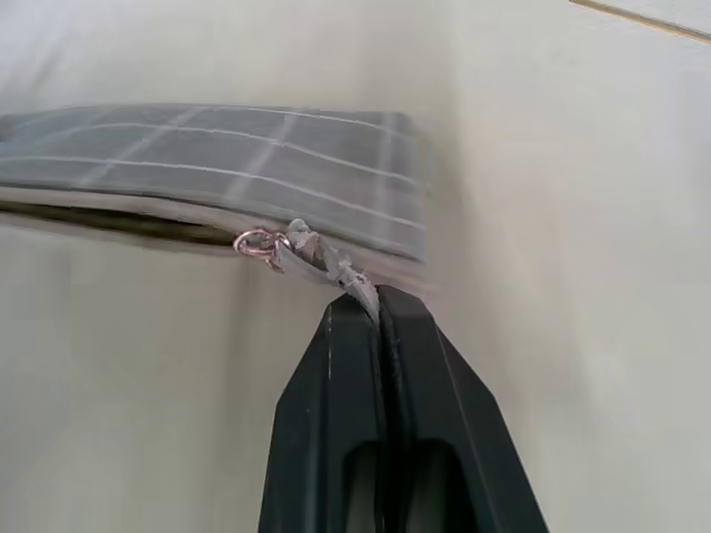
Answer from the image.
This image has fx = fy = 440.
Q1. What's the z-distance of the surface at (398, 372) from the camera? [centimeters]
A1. ~6 centimeters

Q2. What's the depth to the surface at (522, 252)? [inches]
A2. ~6 inches

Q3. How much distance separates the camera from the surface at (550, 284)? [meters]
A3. ~0.15 meters

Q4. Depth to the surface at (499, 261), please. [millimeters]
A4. ~161 millimeters

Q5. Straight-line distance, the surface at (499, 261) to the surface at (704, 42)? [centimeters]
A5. ~14 centimeters

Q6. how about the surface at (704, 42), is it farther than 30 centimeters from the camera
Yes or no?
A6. no

